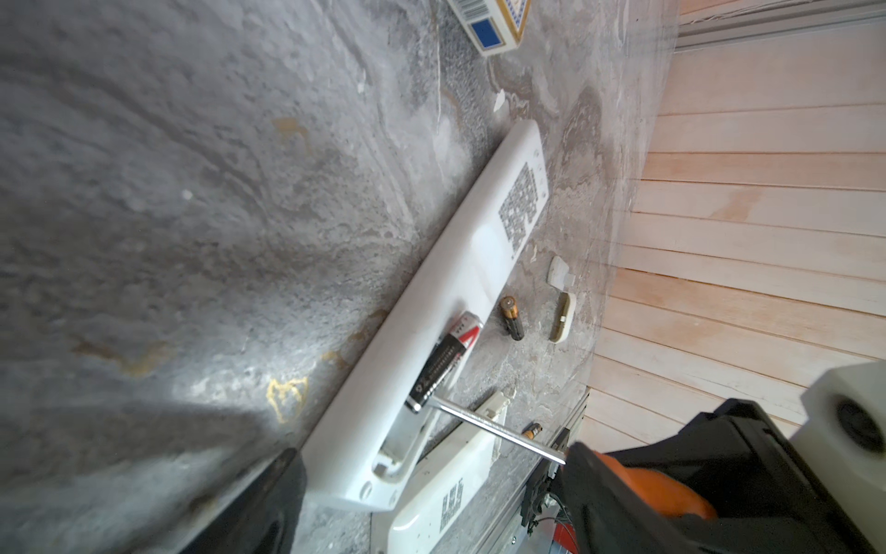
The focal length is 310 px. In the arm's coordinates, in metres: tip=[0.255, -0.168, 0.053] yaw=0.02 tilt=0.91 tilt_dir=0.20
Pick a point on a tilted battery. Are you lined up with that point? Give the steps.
Tilted battery: at (444, 362)
Going straight down, the gripper lands at: (380, 431)
Gap right in the image ≈ 0.030 m
Gap up in the image ≈ 0.011 m
Image right, in the arm's axes = (cos(yaw), sin(yaw)) = (cos(0.02), sin(0.02)) = (1.000, 0.020)
Image up, in the arm's axes = (-sin(yaw), cos(yaw)) = (-0.020, 1.000)
Move = gap right * image right + gap up * image up = 0.030 * (1.000, 0.020) + 0.011 * (-0.020, 1.000) = (0.030, 0.012) m
Goal = tip + move = (0.255, -0.168) + (0.030, 0.012) = (0.285, -0.156) m
Length of the move = sqrt(0.030^2 + 0.012^2) = 0.032 m
Lined up (within 0.02 m)? 0.032 >= 0.02, so no
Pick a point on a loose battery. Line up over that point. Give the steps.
Loose battery: at (512, 325)
Going straight down, the gripper lands at: (380, 431)
Gap right in the image ≈ 0.139 m
Gap up in the image ≈ -0.020 m (measured in the arm's xy plane; from this camera angle, the point appears above the landing spot)
Image right, in the arm's axes = (cos(yaw), sin(yaw)) = (cos(0.02), sin(0.02)) = (1.000, 0.020)
Image up, in the arm's axes = (-sin(yaw), cos(yaw)) = (-0.020, 1.000)
Move = gap right * image right + gap up * image up = 0.139 * (1.000, 0.020) + (-0.020) * (-0.020, 1.000) = (0.139, -0.017) m
Goal = tip + move = (0.255, -0.168) + (0.139, -0.017) = (0.394, -0.185) m
Length of the move = sqrt(0.139^2 + (-0.017)^2) = 0.140 m
Lined up already (within 0.02 m)? 0.140 >= 0.02, so no
